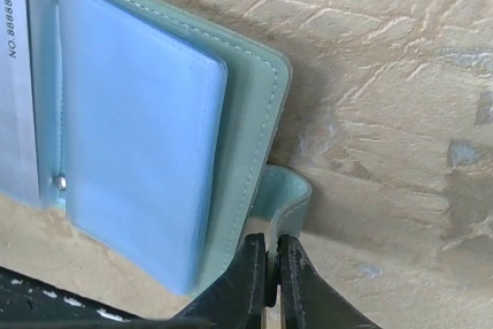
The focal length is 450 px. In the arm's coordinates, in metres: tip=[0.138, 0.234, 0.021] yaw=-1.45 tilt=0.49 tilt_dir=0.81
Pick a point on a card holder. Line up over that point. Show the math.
Card holder: at (163, 174)
Going straight down, the gripper lands at: (287, 226)
Gap right in the image: about -0.032 m
Gap up in the image: about 0.025 m
Image right, in the arm's axes = (cos(yaw), sin(yaw)) = (cos(-1.45), sin(-1.45)) = (0.121, -0.993)
Image up, in the arm's axes = (-sin(yaw), cos(yaw)) = (0.993, 0.121)
Move = gap right * image right + gap up * image up = -0.032 * (0.121, -0.993) + 0.025 * (0.993, 0.121) = (0.021, 0.035) m
Target = tip + move = (0.138, 0.234) + (0.021, 0.035) = (0.159, 0.269) m
Distance to move = sqrt(0.021^2 + 0.035^2) = 0.041 m
Lined up to begin with (within 0.02 m)? 0.041 >= 0.02, so no
